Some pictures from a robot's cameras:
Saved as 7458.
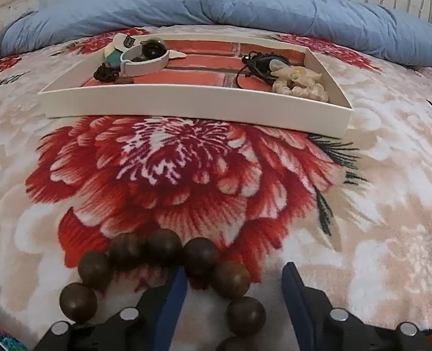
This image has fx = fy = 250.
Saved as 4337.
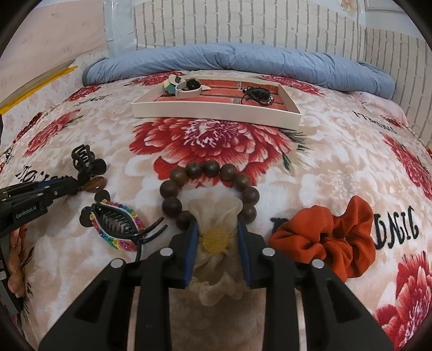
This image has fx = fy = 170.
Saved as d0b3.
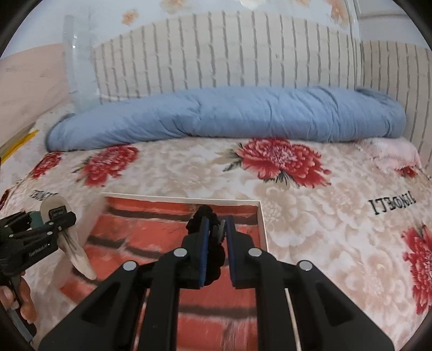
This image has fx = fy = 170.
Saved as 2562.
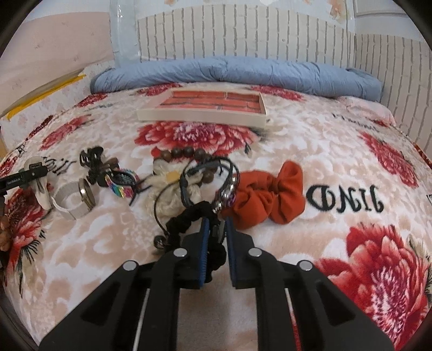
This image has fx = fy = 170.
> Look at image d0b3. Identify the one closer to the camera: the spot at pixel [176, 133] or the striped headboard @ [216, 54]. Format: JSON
{"result": "spot at pixel [176, 133]"}
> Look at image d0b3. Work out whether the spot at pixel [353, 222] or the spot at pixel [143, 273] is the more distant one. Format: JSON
{"result": "spot at pixel [353, 222]"}
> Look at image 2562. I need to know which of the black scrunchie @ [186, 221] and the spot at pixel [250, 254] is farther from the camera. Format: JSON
{"result": "black scrunchie @ [186, 221]"}
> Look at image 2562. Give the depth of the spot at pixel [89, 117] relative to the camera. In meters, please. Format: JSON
{"result_m": 0.488}
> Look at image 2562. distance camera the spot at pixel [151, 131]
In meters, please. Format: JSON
{"result_m": 0.346}
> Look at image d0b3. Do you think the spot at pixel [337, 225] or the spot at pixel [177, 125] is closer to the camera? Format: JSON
{"result": "spot at pixel [337, 225]"}
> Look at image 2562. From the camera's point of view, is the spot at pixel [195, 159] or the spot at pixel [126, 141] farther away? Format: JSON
{"result": "spot at pixel [126, 141]"}
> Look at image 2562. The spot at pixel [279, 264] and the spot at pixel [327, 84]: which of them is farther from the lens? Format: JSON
{"result": "spot at pixel [327, 84]"}
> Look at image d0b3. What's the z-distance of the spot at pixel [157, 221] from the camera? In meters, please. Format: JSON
{"result_m": 0.286}
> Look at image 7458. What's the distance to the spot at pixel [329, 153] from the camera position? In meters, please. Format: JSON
{"result_m": 0.198}
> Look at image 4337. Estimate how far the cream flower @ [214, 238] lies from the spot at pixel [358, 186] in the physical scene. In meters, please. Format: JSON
{"result_m": 0.210}
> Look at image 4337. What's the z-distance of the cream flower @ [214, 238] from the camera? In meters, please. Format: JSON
{"result_m": 0.102}
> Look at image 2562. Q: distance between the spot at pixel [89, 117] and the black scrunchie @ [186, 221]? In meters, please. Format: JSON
{"result_m": 0.657}
